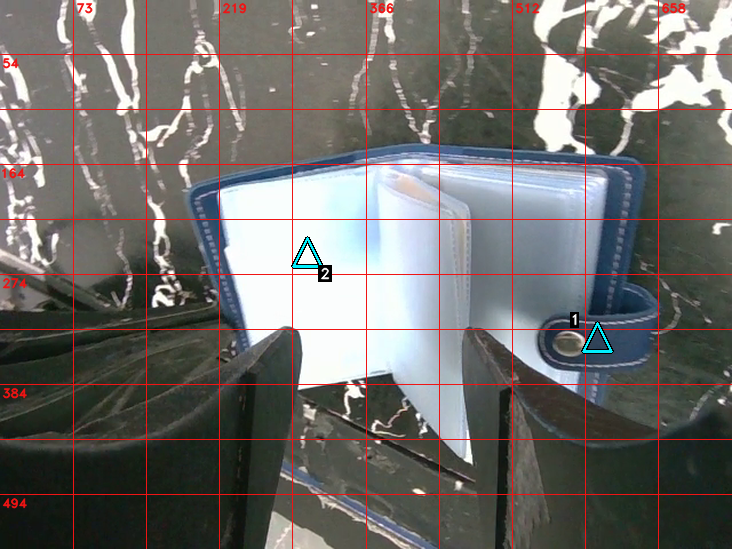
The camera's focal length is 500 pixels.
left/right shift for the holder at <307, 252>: Left by 2.6 cm.
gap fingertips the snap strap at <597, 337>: 6.8 cm.
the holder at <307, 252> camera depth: 18.0 cm.
